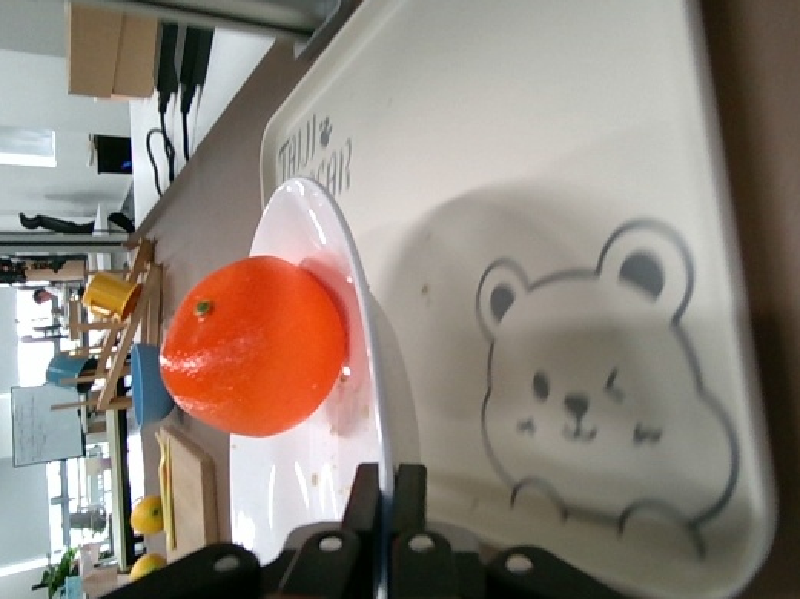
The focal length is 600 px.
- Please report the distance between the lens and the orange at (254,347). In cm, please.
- Estimated at 20.6 centimeters.
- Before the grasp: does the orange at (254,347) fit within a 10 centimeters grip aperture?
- yes
